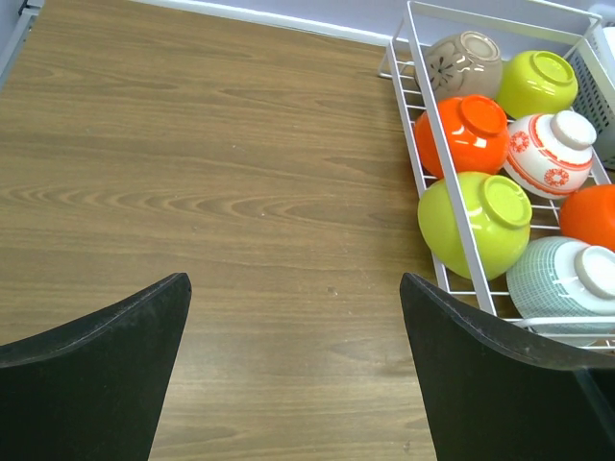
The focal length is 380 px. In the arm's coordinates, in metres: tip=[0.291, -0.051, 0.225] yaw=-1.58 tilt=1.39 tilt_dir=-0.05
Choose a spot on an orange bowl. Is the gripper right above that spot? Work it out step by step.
Orange bowl: at (475, 122)
Going straight down, the gripper lands at: (251, 371)
Error right in the image ~ 0.202 m
Error up in the image ~ 0.232 m
Image right, in the arm's axes = (cos(yaw), sin(yaw)) = (cos(-1.58), sin(-1.58)) = (-0.009, -1.000)
Image up, in the arm's axes = (-sin(yaw), cos(yaw)) = (1.000, -0.009)
Move = error right * image right + error up * image up = 0.202 * (-0.009, -1.000) + 0.232 * (1.000, -0.009) = (0.230, -0.204) m
New position = tip + move = (0.291, -0.051) + (0.230, -0.204) = (0.521, -0.255) m
Length of the move = sqrt(0.230**2 + (-0.204)**2) = 0.307 m
Lined up (within 0.02 m)? 0.307 >= 0.02, so no
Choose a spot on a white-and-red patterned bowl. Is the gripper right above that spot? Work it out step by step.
White-and-red patterned bowl: at (550, 157)
Going straight down, the gripper lands at: (251, 371)
Error right in the image ~ 0.303 m
Error up in the image ~ 0.218 m
Image right, in the arm's axes = (cos(yaw), sin(yaw)) = (cos(-1.58), sin(-1.58)) = (-0.009, -1.000)
Image up, in the arm's axes = (-sin(yaw), cos(yaw)) = (1.000, -0.009)
Move = error right * image right + error up * image up = 0.303 * (-0.009, -1.000) + 0.218 * (1.000, -0.009) = (0.215, -0.305) m
New position = tip + move = (0.291, -0.051) + (0.215, -0.305) = (0.506, -0.356) m
Length of the move = sqrt(0.215**2 + (-0.305)**2) = 0.373 m
Lined up (within 0.02 m)? 0.373 >= 0.02, so no
